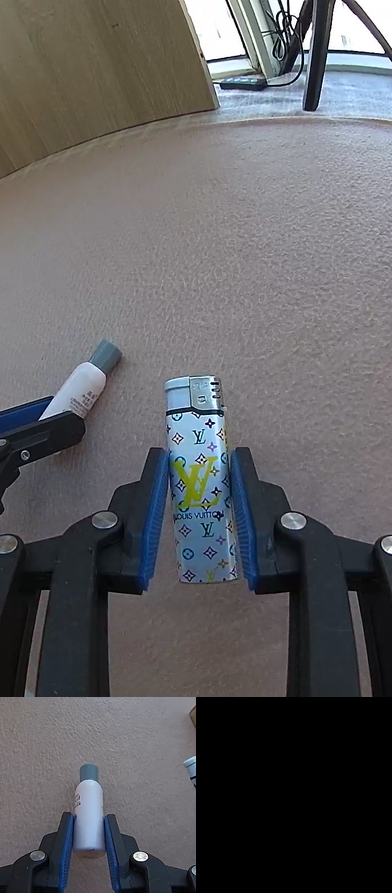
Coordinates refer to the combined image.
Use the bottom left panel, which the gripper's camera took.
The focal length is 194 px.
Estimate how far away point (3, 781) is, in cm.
14.5
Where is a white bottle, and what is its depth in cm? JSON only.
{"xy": [88, 816], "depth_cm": 11.7}
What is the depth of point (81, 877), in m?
0.13
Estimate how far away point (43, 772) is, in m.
0.16
